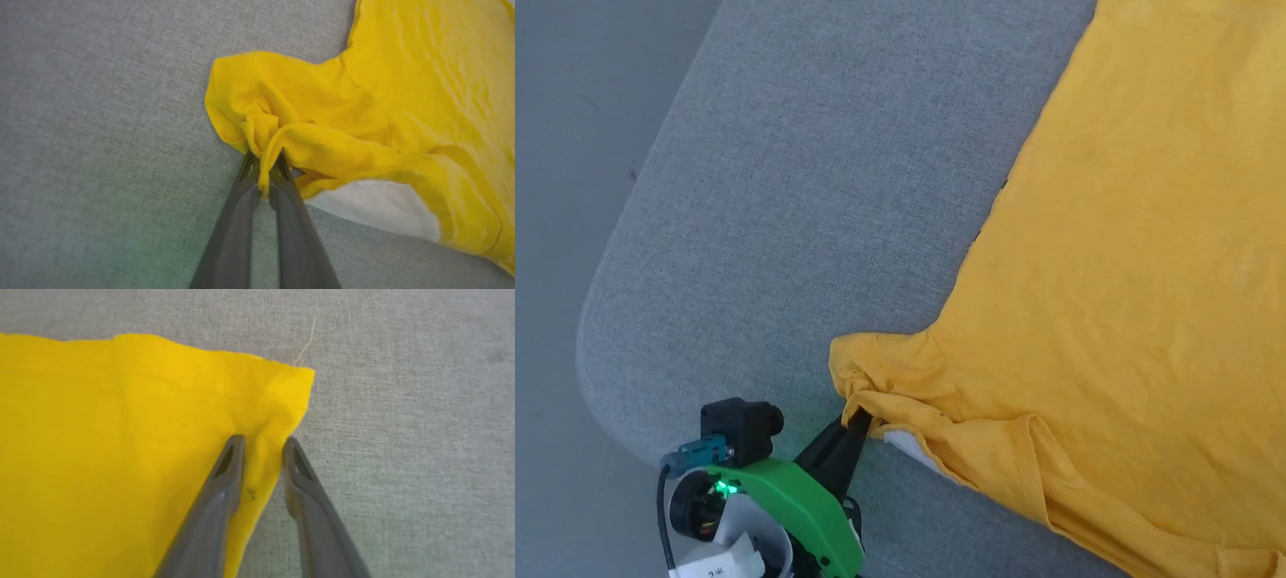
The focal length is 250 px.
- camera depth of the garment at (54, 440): 12 centimeters
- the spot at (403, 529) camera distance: 12 centimeters
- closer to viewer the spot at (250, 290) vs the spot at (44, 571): the spot at (44, 571)
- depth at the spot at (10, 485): 11 centimeters
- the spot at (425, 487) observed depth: 12 centimeters
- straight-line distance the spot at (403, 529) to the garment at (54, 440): 17 centimeters
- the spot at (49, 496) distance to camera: 11 centimeters
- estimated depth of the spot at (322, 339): 13 centimeters
